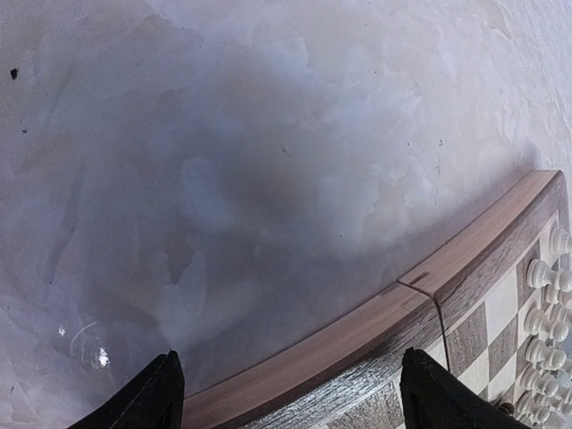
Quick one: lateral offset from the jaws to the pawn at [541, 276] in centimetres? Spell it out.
right by fifteen centimetres
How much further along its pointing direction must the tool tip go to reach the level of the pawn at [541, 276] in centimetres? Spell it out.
five centimetres
